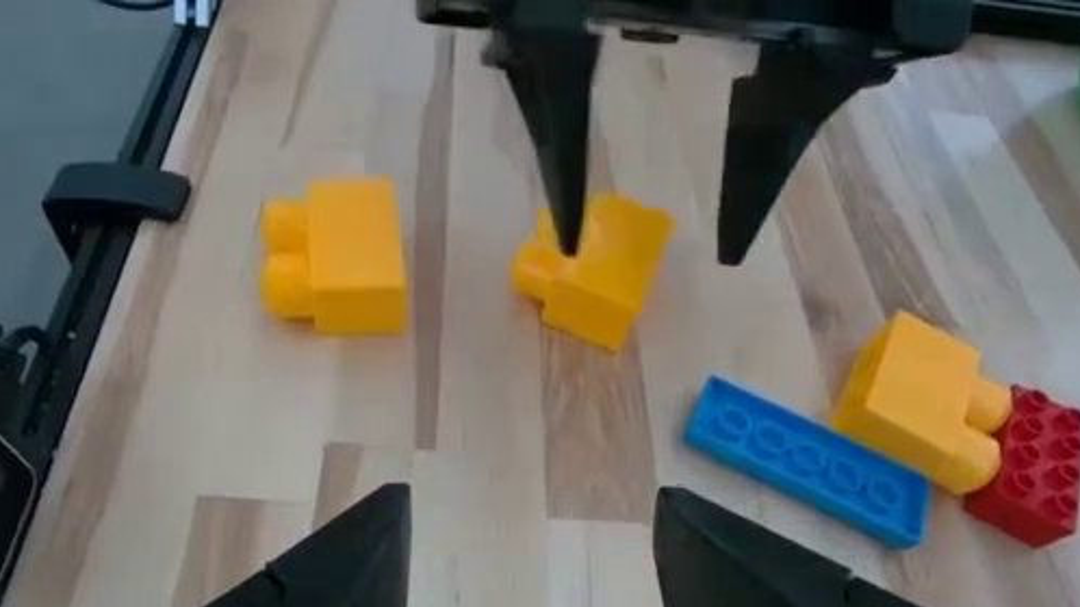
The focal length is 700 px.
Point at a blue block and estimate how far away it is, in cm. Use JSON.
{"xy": [755, 434], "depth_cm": 28.8}
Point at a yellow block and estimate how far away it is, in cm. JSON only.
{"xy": [918, 408], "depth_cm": 28.2}
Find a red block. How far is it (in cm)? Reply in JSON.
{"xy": [1024, 501], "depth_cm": 27.9}
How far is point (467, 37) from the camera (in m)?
0.439
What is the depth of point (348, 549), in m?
0.081
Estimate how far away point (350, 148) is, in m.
0.371
